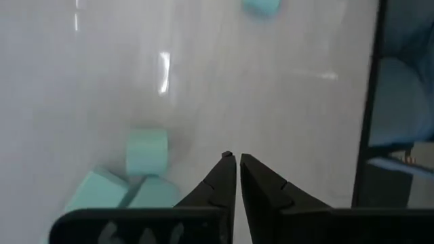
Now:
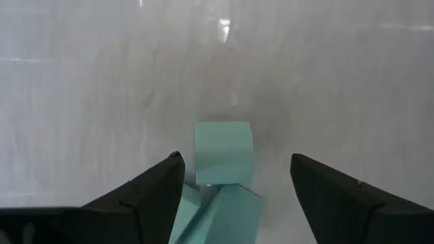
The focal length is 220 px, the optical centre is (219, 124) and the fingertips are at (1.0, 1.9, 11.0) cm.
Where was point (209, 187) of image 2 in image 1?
[136, 176]
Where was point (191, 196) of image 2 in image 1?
[122, 183]
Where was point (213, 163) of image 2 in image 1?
[140, 158]
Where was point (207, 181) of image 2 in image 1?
[134, 172]
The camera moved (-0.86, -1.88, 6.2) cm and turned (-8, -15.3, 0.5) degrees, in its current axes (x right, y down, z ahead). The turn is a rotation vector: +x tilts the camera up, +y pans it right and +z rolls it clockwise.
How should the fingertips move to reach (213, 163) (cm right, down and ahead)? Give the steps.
In image 1: (140, 158)
Lens distortion: small
Without the rotation = (140, 158) rotated by (8, 15.3, -0.5) degrees = (203, 126)
Parallax in y = 126 - 163 = -37 px
Pixels from centre = 126 - 124 = 2 px
Depth = (focal length * move down - pixels from centre * move ahead) / parallax = (220 * (-1.88) - 2 * 6.2) / (-37) = (-413.6 - 12.4) / (-37) = -426 / (-37) = 11.5 cm
Right of the camera = (x - centre x) * depth / focal length = (213 - 219) * 11.5 / 220 = -0.3 cm
Down from the camera = (y - centre y) * depth / focal length = (163 - 124) * 11.5 / 220 = 2.0 cm
Offset = (right, down, depth) - fingertips = (-0.3, 2.0, 11.5) - (1.0, 1.9, 11.0) = (-1.3, 0.1, 0.5) cm
If I closed now, would that point be between the fingertips? yes
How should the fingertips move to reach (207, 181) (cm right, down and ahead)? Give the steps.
In image 1: (134, 172)
Lens distortion: small
Without the rotation = (134, 172) rotated by (8, 15.3, -0.5) degrees = (198, 139)
Parallax in y = 139 - 181 = -42 px
Pixels from centre = 139 - 124 = 15 px
Depth = (focal length * move down - pixels from centre * move ahead) / parallax = (220 * (-1.88) - 15 * 6.2) / (-42) = (-413.6 - 93) / (-42) = -506.6 / (-42) = 12.1 cm
Right of the camera = (x - centre x) * depth / focal length = (207 - 219) * 12.1 / 220 = -0.7 cm
Down from the camera = (y - centre y) * depth / focal length = (181 - 124) * 12.1 / 220 = 3.1 cm
Offset = (right, down, depth) - fingertips = (-0.7, 3.1, 12.1) - (1.0, 1.9, 11.0) = (-1.7, 1.2, 1.1) cm
If I closed now, would that point be between the fingertips? maybe
